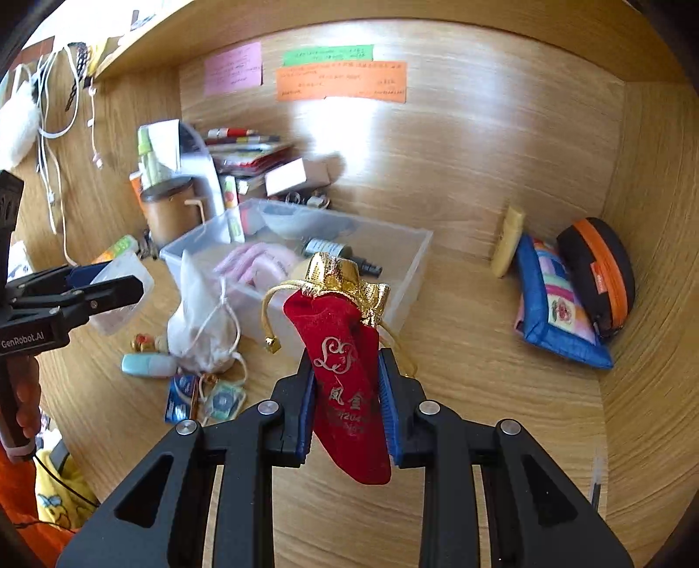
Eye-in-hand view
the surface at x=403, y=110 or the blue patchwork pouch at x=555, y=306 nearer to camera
the blue patchwork pouch at x=555, y=306

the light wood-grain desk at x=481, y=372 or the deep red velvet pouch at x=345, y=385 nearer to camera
the deep red velvet pouch

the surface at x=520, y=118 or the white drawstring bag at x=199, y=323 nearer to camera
the white drawstring bag at x=199, y=323

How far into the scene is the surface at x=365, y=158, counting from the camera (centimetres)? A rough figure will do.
37 cm

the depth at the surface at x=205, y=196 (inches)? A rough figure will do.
14 in

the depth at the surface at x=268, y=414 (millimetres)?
73 mm

